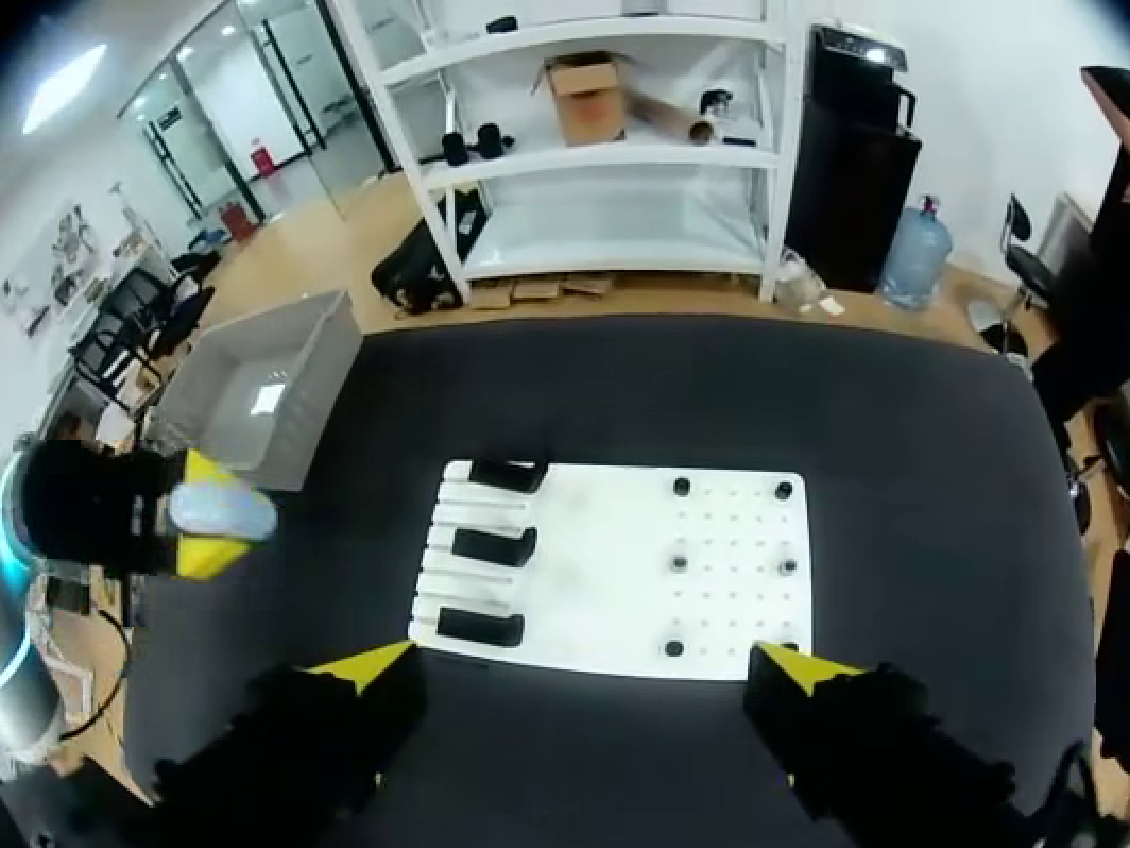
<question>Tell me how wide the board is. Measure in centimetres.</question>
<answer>15.8 centimeters.</answer>
